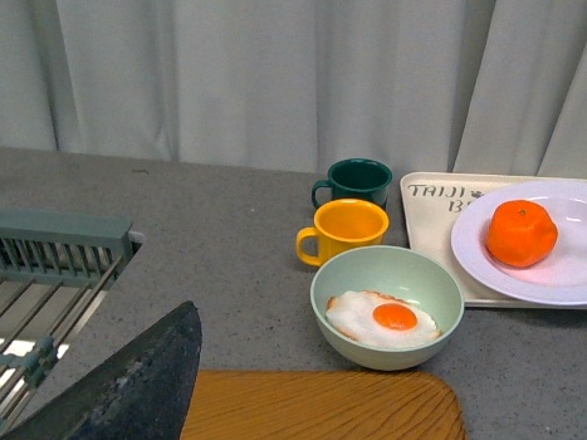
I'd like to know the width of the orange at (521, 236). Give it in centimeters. 7.1
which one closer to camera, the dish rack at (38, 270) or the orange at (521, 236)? orange
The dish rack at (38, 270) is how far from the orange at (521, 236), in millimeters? 578
